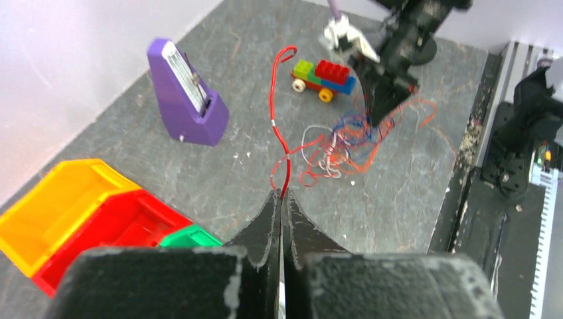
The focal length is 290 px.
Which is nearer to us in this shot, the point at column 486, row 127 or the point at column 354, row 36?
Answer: point at column 354, row 36
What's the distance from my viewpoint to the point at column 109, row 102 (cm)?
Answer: 64.1
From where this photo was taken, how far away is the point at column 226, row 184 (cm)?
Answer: 52.7
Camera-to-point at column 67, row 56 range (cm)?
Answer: 53.2
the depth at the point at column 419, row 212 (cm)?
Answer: 48.2
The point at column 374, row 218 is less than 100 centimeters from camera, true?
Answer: Yes.
